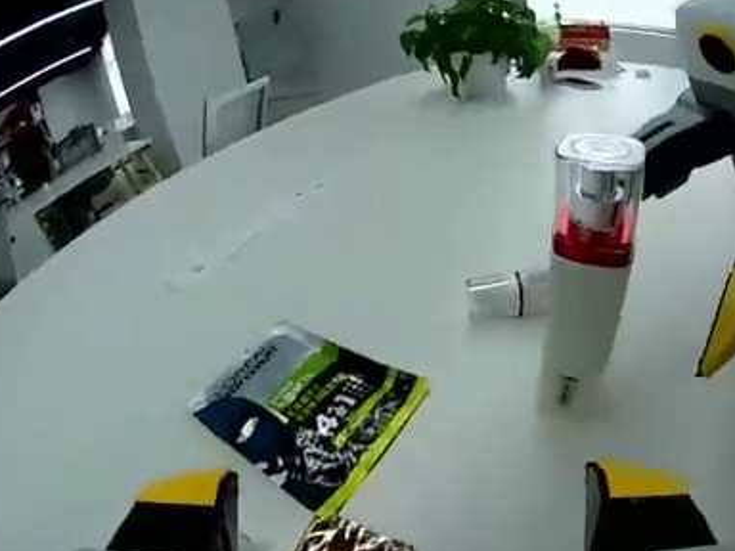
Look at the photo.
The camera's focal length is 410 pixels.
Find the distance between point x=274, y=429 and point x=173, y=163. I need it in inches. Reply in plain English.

Just about 109.3 in.

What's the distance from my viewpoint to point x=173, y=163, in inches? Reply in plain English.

The depth is 99.9 in.

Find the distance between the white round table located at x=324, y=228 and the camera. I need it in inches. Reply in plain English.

Its depth is about 19.6 in.

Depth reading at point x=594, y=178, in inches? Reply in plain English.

Point x=594, y=178 sits about 5.4 in away.

